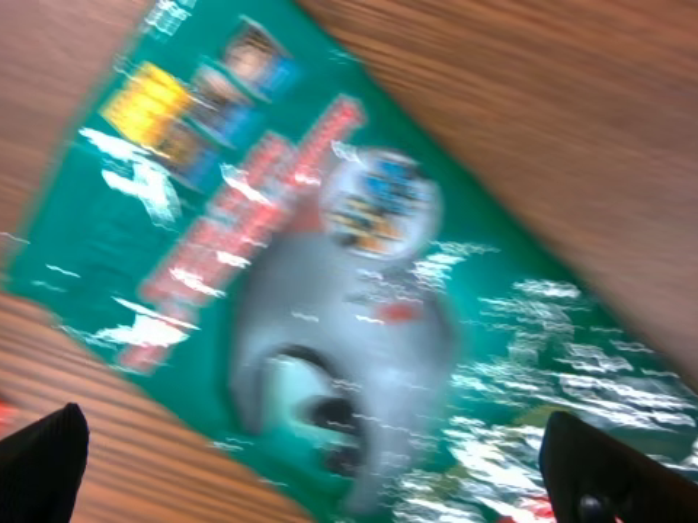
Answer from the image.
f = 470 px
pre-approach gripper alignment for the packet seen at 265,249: left by 17 millimetres, up by 6 millimetres
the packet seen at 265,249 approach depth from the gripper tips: 79 millimetres
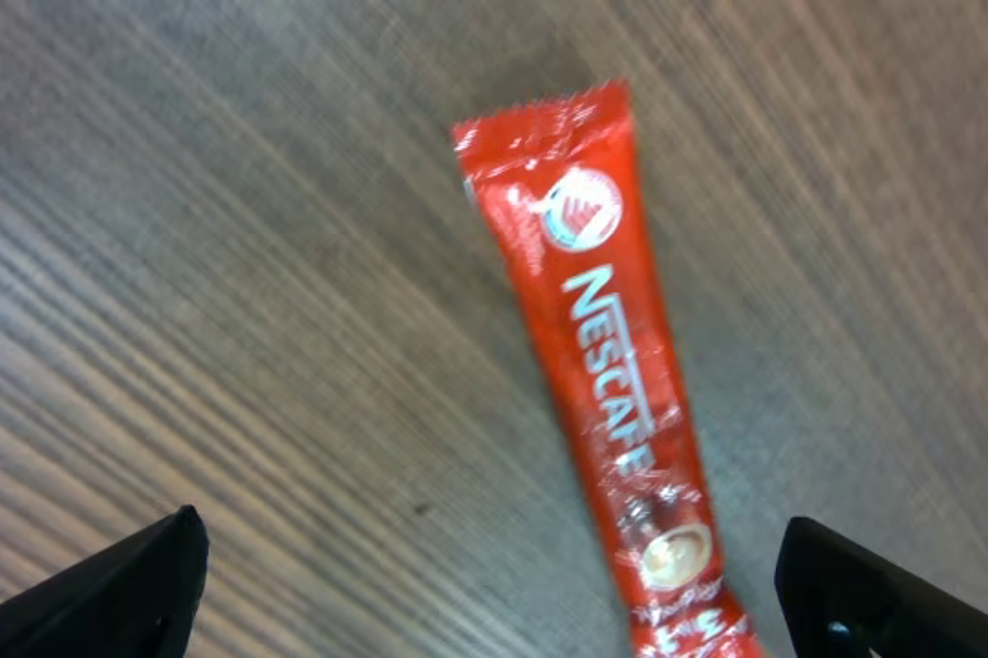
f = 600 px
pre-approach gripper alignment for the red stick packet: right by 9 millimetres, up by 55 millimetres
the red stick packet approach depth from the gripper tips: 41 millimetres
